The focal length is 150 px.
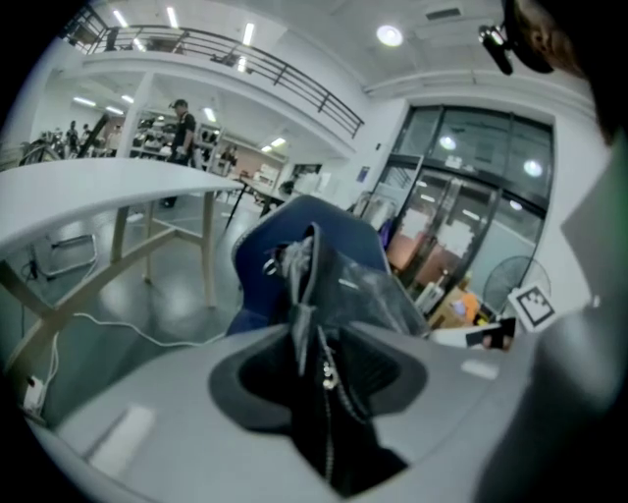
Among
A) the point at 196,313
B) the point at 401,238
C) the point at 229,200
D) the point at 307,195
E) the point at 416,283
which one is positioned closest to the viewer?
the point at 307,195

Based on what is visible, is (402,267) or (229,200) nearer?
(402,267)

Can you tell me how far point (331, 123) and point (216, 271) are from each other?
13.103ft

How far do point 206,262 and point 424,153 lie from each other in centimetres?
416.4

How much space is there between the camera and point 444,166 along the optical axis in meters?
2.083

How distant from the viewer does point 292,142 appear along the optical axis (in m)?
4.251

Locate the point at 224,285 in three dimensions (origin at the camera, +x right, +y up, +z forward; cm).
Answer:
(-68.6, -25.7, 100.1)

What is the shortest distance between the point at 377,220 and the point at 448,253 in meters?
1.490

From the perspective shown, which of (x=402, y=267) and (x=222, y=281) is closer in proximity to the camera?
(x=222, y=281)

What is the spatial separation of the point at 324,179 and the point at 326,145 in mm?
933

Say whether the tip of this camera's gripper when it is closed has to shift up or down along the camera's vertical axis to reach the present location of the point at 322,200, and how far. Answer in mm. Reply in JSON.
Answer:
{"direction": "up", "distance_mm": 196}

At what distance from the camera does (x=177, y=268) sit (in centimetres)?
87.3

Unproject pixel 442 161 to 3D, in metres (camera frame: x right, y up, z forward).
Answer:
(2.484, 1.763, 2.108)

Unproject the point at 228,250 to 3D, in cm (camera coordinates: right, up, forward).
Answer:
(-93.3, 1.4, 145.4)

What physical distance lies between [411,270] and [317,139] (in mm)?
3825

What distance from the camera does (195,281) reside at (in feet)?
2.893

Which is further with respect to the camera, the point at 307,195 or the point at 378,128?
the point at 378,128

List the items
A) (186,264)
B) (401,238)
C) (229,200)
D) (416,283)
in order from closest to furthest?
1. (186,264)
2. (416,283)
3. (401,238)
4. (229,200)

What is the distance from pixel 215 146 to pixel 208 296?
126.77 inches

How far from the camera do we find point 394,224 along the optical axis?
2.916 meters

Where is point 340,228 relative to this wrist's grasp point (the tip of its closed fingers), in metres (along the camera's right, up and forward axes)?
(0.064, 0.118, 0.302)

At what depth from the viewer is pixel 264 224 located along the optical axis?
344 mm

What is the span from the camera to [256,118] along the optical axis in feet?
9.945

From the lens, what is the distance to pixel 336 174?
13.667 feet

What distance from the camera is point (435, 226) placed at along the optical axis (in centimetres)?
226.8

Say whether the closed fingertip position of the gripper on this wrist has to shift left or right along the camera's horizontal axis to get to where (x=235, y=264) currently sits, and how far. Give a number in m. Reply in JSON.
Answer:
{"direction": "left", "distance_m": 0.202}

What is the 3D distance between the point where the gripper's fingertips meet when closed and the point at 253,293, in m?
0.336
